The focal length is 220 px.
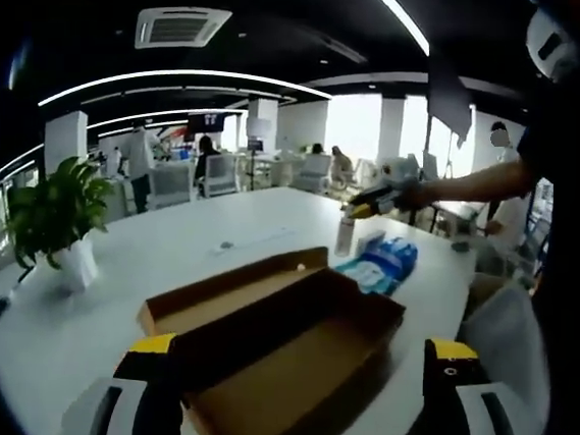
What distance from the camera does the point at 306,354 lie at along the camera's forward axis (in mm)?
277

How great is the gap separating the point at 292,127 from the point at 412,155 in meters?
6.202

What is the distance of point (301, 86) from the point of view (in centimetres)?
438.2

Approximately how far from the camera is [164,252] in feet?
1.829

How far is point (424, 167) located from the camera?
92.1 centimetres

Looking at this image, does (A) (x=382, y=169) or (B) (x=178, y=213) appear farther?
(B) (x=178, y=213)

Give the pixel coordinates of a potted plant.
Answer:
[57,218]

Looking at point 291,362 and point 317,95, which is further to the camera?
point 317,95

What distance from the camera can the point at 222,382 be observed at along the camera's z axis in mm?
219

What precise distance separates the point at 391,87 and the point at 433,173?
414.1 cm

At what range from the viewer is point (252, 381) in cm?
22.7

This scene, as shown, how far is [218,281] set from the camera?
39.2 cm

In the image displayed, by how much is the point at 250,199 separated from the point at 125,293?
808 millimetres

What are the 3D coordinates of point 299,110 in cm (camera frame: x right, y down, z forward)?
(22.3, -314.3, 575.7)

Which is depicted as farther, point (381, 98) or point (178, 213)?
point (381, 98)

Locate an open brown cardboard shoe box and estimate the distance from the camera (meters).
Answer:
(281, 339), 0.303 meters

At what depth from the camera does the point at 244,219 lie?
0.825 m

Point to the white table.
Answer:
(109,277)

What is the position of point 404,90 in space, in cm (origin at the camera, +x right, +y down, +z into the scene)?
(237.1, -284.7, 359.0)

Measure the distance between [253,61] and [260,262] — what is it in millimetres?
4550
